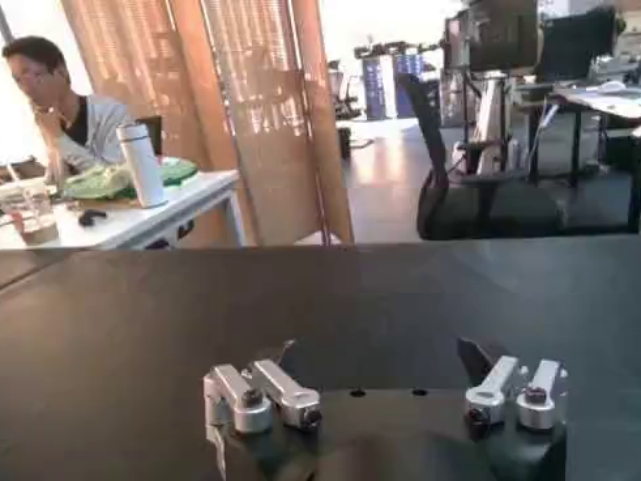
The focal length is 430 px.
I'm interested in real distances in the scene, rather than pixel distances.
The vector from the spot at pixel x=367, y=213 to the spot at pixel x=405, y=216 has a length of 332 millimeters.
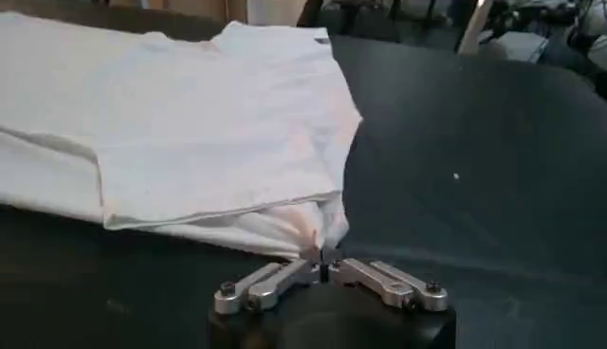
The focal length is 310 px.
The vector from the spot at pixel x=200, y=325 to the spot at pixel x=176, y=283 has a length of 36 millimeters.
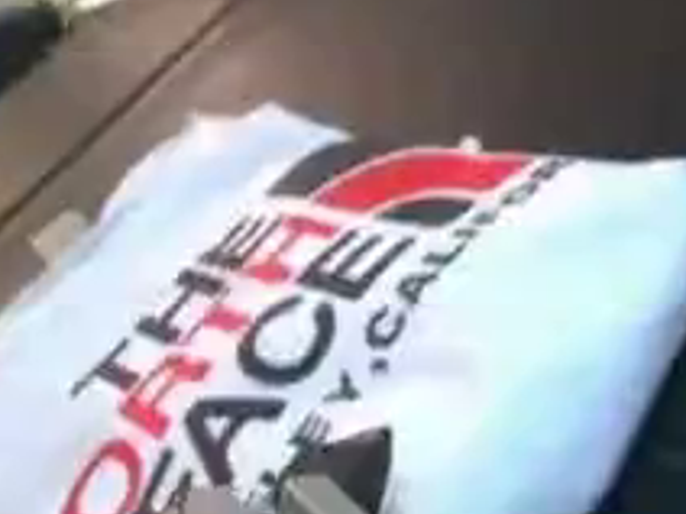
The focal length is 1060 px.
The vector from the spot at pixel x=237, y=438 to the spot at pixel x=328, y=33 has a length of 350 millimeters.
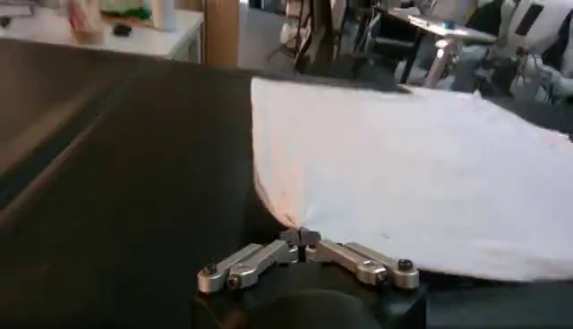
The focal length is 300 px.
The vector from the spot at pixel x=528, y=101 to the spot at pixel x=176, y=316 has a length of 907 millimeters.
